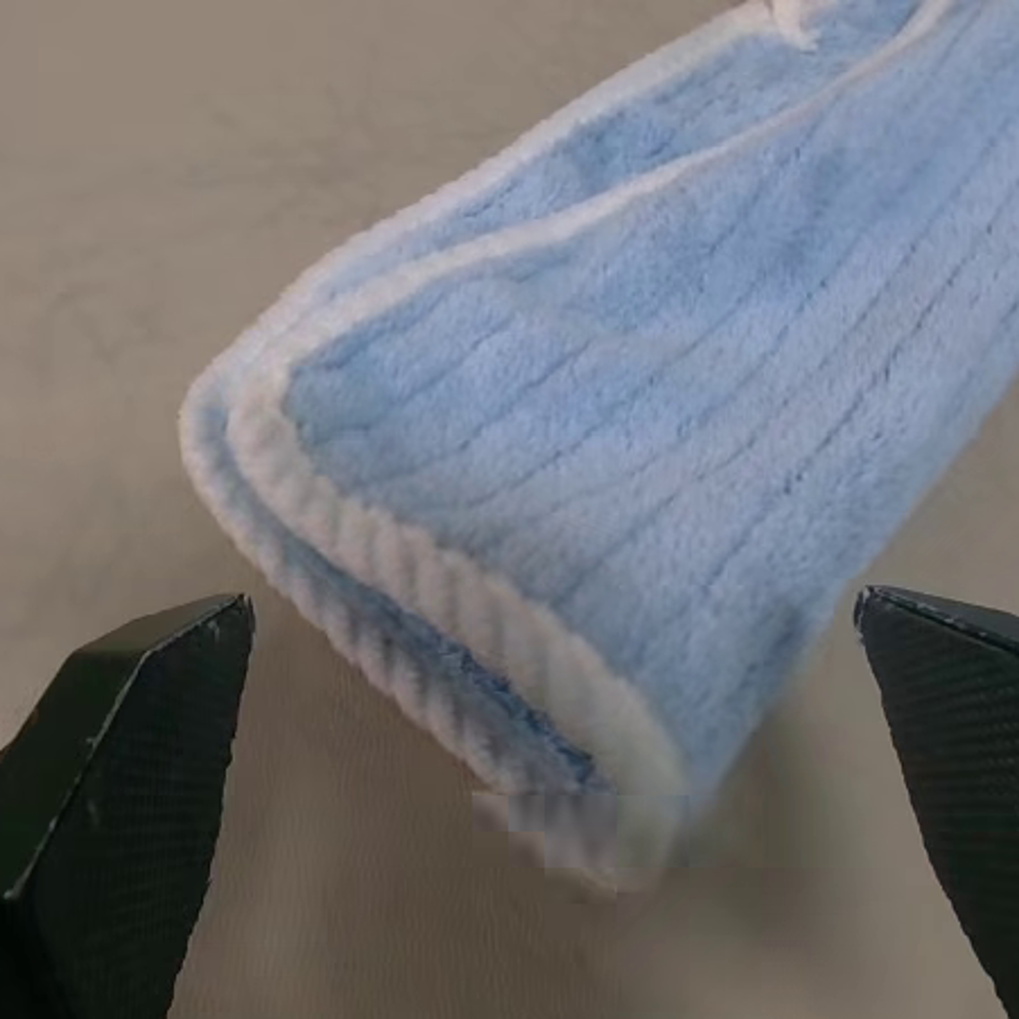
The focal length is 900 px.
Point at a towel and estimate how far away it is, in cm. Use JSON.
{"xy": [575, 441], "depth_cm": 12.3}
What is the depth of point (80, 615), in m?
0.131
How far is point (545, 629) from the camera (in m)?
0.103
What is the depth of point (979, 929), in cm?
7.9
